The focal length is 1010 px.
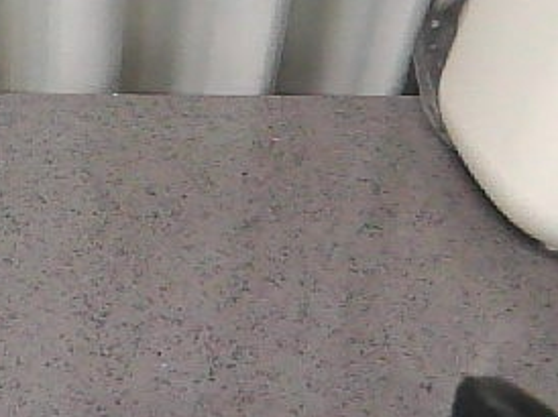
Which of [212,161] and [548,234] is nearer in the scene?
[548,234]

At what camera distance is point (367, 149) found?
717mm

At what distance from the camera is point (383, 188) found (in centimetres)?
68.5

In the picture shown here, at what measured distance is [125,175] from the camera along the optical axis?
0.653 meters

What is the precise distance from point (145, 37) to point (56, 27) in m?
0.075

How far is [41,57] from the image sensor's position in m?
0.716

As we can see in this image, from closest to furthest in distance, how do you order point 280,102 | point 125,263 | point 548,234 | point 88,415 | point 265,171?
1. point 88,415
2. point 125,263
3. point 548,234
4. point 265,171
5. point 280,102

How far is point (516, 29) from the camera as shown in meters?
0.611

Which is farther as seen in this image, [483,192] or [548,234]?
[483,192]

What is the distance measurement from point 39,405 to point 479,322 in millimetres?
256

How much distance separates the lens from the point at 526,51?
604 millimetres

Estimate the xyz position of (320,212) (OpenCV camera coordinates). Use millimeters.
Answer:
(26, 3, 657)

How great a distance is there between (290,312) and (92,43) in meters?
0.253

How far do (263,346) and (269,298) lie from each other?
1.52 inches

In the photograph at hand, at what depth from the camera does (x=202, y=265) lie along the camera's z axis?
60.1 centimetres

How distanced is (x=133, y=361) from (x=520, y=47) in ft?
0.936

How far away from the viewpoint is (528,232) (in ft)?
2.124

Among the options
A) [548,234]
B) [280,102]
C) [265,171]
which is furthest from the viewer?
[280,102]

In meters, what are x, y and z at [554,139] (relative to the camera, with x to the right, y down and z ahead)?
(0.152, -0.039, 0.597)

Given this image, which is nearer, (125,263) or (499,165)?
(125,263)

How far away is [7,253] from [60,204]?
55mm

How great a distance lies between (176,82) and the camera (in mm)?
762

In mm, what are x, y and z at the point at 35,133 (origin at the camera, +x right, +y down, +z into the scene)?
(-165, -51, 674)
